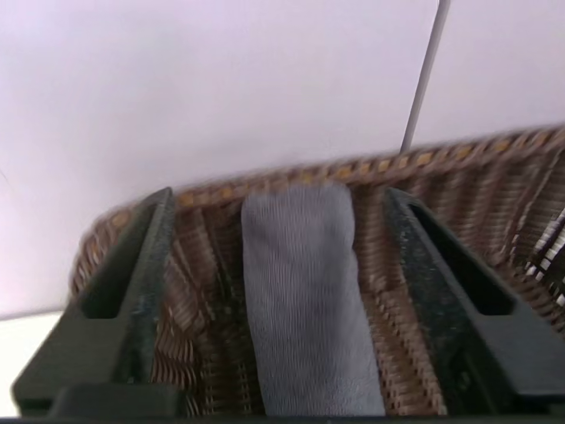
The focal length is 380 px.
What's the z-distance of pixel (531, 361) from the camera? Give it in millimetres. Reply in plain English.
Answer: From the look of it, pixel (531, 361) is 74 mm from the camera.
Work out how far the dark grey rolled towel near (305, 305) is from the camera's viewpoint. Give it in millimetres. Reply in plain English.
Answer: The range from the camera to the dark grey rolled towel near (305, 305) is 185 mm.
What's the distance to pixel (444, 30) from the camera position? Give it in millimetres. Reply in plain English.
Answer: Pixel (444, 30) sits 157 mm from the camera.
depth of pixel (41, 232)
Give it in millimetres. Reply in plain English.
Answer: Pixel (41, 232) appears at a camera distance of 202 mm.
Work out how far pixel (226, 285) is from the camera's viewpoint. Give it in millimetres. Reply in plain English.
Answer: The estimated depth of pixel (226, 285) from the camera is 234 mm.
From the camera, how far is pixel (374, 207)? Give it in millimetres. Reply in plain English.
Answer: Measured from the camera, pixel (374, 207) is 212 mm away.
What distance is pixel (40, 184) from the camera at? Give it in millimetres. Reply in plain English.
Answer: Seen from the camera, pixel (40, 184) lies at a depth of 177 mm.
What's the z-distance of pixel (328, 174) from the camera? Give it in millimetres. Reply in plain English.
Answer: The estimated depth of pixel (328, 174) from the camera is 196 mm.
